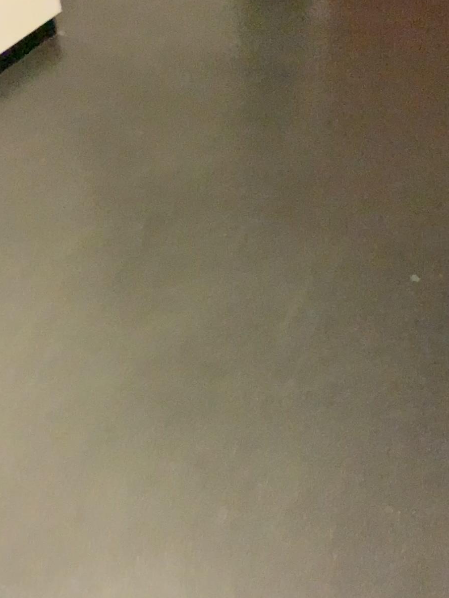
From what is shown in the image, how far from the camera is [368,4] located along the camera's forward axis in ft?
10.7

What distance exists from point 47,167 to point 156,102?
49 centimetres

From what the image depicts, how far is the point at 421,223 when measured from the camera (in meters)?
2.19

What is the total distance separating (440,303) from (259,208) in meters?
0.59

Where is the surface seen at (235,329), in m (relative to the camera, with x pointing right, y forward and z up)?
(0.03, 1.92, -0.07)

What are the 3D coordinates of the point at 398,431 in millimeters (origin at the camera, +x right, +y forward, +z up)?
(362, 1682, -276)

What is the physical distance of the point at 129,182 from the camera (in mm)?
2388

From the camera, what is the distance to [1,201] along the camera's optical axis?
7.67 feet

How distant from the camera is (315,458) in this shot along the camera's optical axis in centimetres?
164

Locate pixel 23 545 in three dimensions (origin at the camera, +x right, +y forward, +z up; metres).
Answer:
(-0.38, 1.52, -0.46)

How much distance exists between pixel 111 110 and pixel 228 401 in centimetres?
133

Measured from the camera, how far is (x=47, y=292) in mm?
2044

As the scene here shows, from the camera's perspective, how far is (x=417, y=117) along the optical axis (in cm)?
260

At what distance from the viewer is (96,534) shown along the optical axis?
1531 millimetres

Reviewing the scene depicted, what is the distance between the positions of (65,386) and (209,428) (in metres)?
0.35

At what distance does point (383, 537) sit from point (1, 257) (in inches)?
48.5

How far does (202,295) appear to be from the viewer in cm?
201

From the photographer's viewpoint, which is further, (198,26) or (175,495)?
(198,26)

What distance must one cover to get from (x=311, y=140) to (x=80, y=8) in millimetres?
1366
